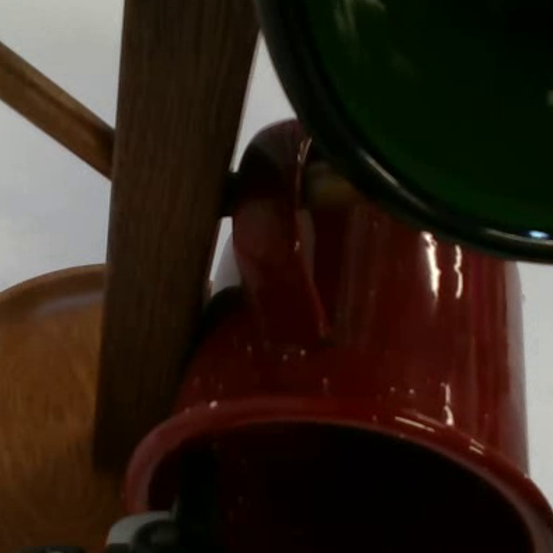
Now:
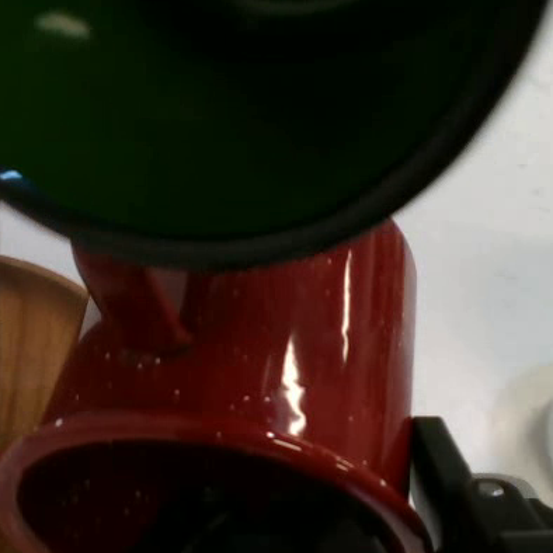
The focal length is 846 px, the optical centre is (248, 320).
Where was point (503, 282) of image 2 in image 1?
out of view
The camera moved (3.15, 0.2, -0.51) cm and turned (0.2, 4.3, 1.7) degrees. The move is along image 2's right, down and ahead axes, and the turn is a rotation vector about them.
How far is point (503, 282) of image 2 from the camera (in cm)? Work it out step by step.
Match in image 1: out of view, so can't triangulate
Estimated depth ≈ 40.5 cm
